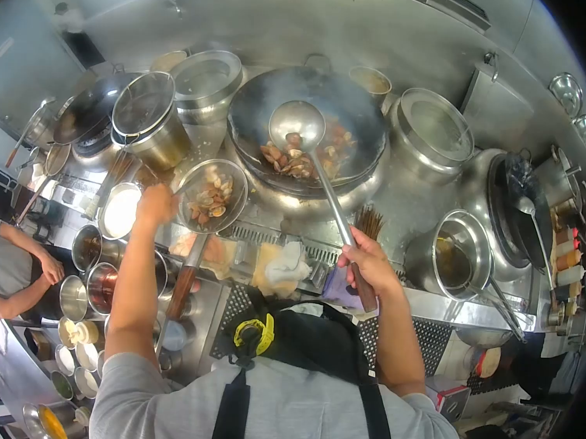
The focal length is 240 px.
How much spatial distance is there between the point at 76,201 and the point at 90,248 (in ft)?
0.955

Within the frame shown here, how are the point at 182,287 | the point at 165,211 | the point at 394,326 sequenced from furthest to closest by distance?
the point at 182,287 > the point at 165,211 > the point at 394,326

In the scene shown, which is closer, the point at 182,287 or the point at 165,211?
the point at 165,211

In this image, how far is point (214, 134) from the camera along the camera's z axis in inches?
31.82

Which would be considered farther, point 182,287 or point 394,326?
point 182,287

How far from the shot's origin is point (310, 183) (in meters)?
0.591

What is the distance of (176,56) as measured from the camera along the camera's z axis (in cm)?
84.2

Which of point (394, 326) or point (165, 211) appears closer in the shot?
point (394, 326)

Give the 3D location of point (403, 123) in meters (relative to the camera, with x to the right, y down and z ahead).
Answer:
(0.399, -0.332, 0.723)

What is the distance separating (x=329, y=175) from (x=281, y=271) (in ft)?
0.861

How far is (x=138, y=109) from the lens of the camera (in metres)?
0.593

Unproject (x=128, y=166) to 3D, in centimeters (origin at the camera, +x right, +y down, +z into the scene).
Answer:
(-63.2, -21.6, 74.9)

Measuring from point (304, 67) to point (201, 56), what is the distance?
488mm

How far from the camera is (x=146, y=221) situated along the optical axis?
0.367 metres

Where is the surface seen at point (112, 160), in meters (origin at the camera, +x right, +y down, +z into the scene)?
(-0.732, -0.256, 0.754)

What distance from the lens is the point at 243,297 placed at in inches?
52.67

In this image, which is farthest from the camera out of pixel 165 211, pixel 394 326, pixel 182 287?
pixel 182 287

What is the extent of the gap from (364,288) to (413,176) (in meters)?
0.558

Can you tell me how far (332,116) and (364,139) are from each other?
0.470ft

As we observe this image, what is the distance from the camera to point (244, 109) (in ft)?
2.047

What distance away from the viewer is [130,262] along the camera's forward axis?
333mm

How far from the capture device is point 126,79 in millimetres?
747

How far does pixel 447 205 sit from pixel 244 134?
75.6 cm
